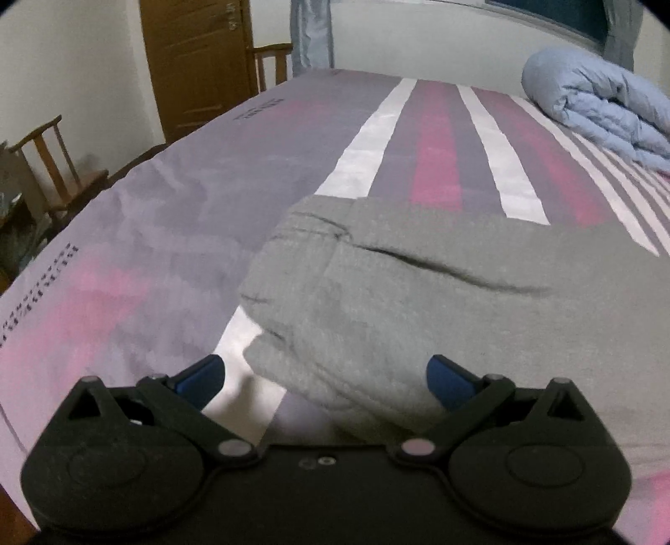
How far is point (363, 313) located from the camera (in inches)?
6.66

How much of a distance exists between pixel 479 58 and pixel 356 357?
67.55 inches

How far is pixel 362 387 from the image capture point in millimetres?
141

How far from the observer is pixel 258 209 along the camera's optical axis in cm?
30.4

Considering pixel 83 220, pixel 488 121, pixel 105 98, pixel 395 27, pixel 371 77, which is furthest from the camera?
pixel 105 98

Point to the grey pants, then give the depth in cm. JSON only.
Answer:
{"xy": [418, 293], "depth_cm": 18.5}

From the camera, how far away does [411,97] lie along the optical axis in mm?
675

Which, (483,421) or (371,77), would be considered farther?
(371,77)

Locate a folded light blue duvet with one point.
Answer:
(599, 109)

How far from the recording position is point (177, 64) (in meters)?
1.42

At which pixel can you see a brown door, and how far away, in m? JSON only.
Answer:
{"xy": [196, 63], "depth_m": 1.406}

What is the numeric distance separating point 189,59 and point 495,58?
1.74 m

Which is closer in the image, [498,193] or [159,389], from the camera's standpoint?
[159,389]

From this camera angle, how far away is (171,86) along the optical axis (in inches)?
60.49

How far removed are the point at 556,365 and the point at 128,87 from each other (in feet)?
7.76

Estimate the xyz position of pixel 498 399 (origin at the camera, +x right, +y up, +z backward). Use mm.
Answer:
(50, -33, -78)

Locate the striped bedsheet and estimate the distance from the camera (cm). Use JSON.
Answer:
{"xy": [168, 235], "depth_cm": 28.3}

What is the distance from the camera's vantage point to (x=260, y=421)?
0.16 metres

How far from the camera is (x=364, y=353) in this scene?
0.15 m

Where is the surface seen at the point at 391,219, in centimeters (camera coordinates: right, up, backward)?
(4.5, 4.9, -21.6)

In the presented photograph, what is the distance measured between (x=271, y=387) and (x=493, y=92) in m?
1.22
